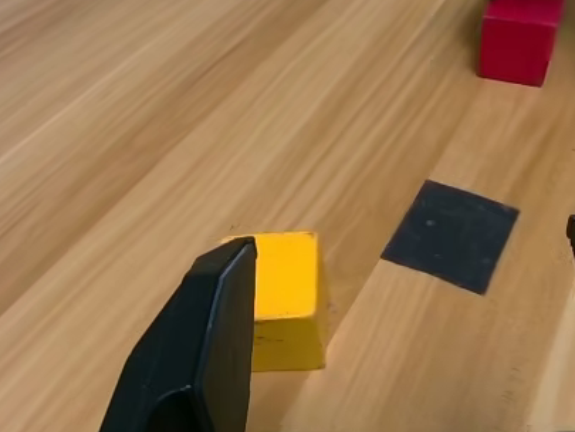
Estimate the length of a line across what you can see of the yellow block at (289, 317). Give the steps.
Actual size ≈ 5.5 cm
Opposite edges: (289, 232), (289, 370)
Apparent size = 370 - 232 = 138 px
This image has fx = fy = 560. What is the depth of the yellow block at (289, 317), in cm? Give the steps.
Depth = focal length × actual size / apparent size = 560 × 5.5 / 138 = 22.3 cm
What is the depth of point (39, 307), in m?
0.26
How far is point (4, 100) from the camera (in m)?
0.36
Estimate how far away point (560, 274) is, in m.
0.25
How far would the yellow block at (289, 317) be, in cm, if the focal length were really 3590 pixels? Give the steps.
Depth = focal length × actual size / apparent size = 3590 × 5.5 / 138 = 143.1 cm
